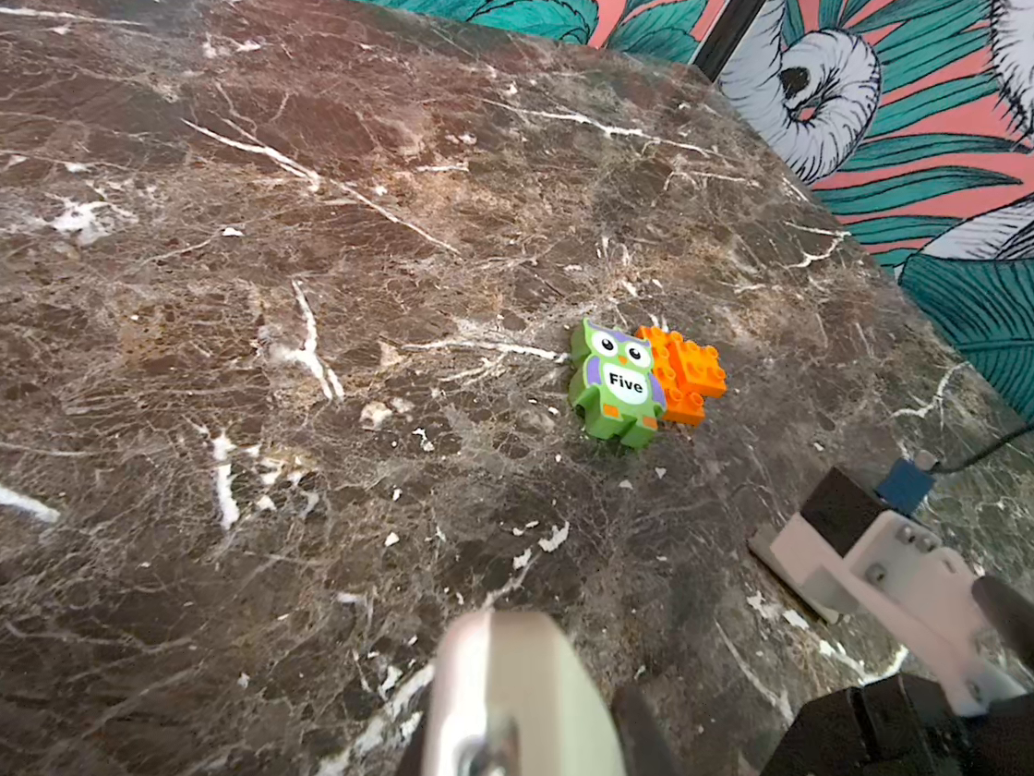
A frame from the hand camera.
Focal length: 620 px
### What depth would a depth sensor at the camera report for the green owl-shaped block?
35 cm

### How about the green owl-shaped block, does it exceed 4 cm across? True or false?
true

